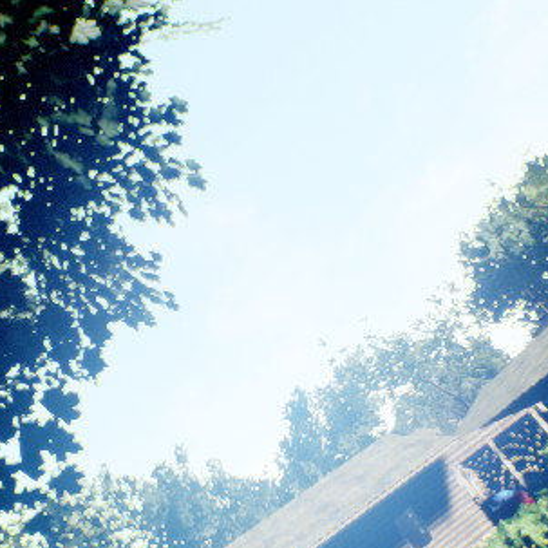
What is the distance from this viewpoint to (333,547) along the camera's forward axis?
20.1 m

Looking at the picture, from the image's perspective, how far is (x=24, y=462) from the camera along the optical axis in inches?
445

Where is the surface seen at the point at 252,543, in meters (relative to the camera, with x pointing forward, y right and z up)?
(22.90, -0.89, -11.31)

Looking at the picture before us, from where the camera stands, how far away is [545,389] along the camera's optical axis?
28.2 metres

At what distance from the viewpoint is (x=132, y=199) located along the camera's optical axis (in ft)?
32.7

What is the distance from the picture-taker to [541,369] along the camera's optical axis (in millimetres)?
26924

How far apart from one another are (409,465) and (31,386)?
13.6 meters

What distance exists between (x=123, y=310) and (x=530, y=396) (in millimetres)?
25461

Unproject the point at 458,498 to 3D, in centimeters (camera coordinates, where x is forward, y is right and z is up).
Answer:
(2120, 713, -873)

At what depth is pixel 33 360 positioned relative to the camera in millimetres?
11572

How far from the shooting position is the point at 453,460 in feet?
72.1

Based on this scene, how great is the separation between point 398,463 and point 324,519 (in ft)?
12.3

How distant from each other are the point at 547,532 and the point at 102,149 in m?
11.4

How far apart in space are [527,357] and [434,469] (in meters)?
14.4

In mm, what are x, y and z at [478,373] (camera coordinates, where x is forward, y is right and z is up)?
(61944, 22496, -11229)

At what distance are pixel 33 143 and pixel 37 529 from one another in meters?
7.48

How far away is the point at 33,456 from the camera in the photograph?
1140cm

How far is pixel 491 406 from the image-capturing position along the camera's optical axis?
111 ft
